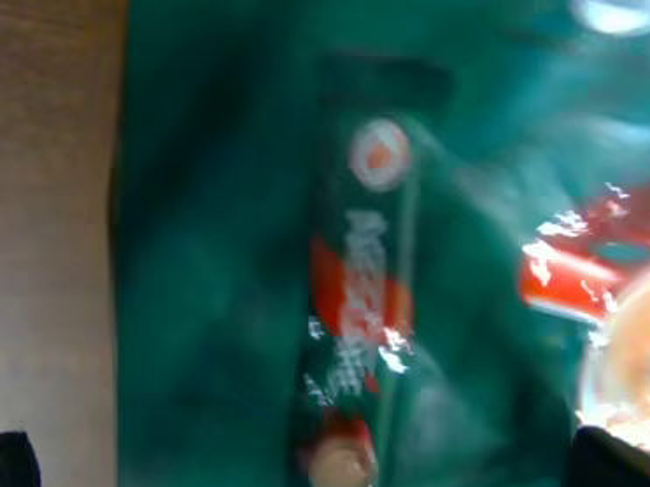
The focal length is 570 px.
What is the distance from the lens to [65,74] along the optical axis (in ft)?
0.368

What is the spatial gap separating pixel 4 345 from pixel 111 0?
0.079m

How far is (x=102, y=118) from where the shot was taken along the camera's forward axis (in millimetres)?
116

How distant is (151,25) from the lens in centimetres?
11.1

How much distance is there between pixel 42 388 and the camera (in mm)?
131

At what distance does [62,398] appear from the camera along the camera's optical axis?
5.24 inches

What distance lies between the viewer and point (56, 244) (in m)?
0.122

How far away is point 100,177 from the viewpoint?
0.120 m

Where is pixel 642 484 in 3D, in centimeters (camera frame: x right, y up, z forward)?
(4.2, -3.2, 7.5)

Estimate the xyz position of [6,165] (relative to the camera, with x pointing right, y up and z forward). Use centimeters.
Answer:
(-6.5, 1.6, 11.5)

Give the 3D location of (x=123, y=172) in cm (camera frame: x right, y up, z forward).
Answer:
(-4.3, 1.5, 12.0)

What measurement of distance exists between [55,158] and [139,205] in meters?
0.019

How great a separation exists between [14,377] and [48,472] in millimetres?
28

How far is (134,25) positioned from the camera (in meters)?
0.111

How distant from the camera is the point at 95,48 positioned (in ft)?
0.368
